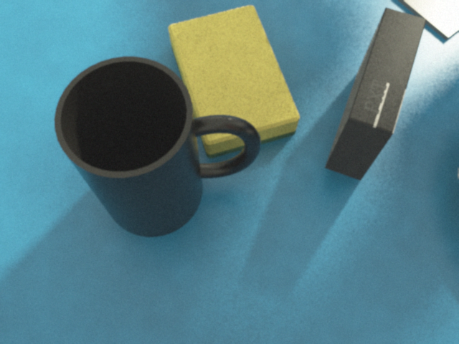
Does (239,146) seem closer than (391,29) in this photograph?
No

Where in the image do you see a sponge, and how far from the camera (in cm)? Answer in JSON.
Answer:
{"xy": [233, 76], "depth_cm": 34.3}

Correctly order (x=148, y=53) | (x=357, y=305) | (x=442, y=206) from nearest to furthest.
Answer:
(x=357, y=305)
(x=442, y=206)
(x=148, y=53)

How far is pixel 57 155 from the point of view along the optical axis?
34.7 cm

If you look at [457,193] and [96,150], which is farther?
[457,193]

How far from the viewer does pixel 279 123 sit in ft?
1.08

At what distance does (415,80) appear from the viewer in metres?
0.37

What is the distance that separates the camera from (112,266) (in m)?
0.32

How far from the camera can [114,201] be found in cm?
26.2

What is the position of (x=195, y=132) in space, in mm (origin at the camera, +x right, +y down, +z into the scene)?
(-18, -20, 256)

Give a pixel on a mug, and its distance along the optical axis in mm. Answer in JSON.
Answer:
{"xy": [136, 133], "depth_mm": 324}

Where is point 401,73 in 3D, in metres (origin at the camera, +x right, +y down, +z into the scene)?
(0.100, -0.058, 0.288)

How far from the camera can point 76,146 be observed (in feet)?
0.86

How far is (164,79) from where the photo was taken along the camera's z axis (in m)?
0.26

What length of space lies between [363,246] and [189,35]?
191 mm

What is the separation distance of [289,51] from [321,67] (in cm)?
2.8

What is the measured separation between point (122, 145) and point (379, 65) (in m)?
0.17

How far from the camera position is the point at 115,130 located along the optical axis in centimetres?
30.8
